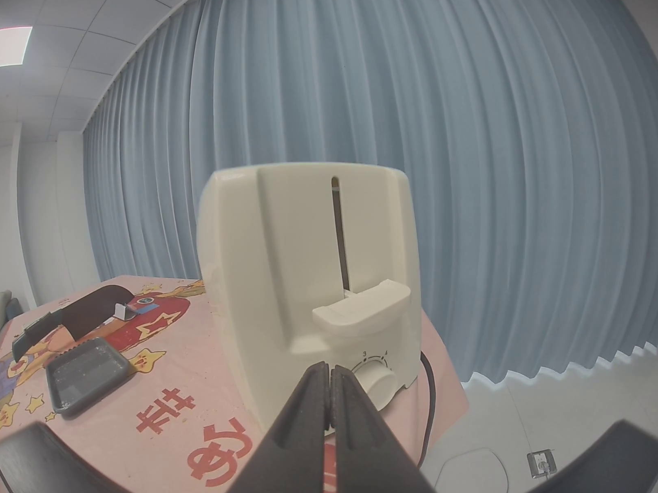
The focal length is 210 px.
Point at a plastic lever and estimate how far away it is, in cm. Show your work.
Pixel: (361, 312)
Endpoints: (357, 293), (372, 333)
Span in pixels = √((372 - 357)² + (333 - 293)²) = 43 px
Physical span ≈ 2.1 cm
Depth = focal length × physical span / span in pixels = 210 × 2.1 / 43 = 10.3 cm
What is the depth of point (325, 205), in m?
0.095
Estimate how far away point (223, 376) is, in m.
0.168
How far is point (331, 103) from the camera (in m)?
0.802
